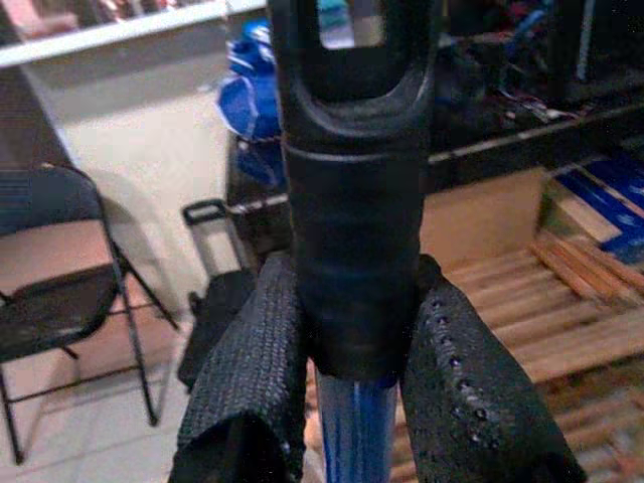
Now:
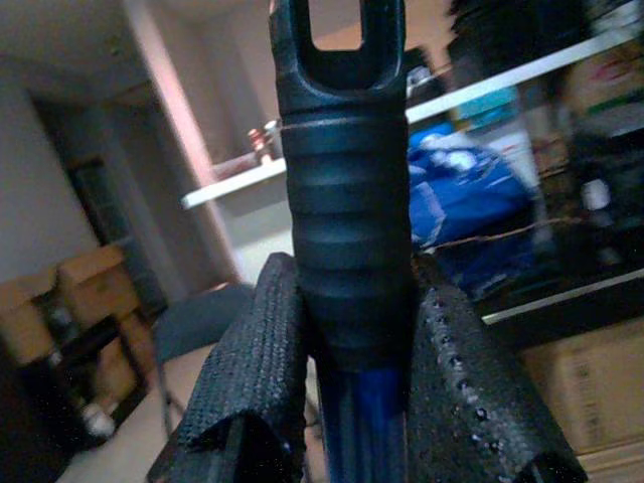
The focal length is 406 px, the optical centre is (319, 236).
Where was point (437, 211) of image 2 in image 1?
[251, 106]
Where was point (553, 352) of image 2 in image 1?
hidden
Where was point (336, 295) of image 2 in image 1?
moved
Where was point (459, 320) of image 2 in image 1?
on the gripper
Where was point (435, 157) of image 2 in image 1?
[261, 52]
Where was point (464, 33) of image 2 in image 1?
out of view
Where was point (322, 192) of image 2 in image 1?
moved
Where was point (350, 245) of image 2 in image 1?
moved
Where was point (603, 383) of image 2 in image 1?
hidden
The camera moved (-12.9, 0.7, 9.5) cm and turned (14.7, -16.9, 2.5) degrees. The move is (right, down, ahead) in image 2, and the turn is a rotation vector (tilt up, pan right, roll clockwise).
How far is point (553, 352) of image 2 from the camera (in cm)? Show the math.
Same point in image 1: hidden, so can't triangulate
Depth by eye ≈ 57.7 cm
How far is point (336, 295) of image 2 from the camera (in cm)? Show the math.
Same point in image 1: it moved, so can't triangulate
Depth by eye ≈ 7.6 cm
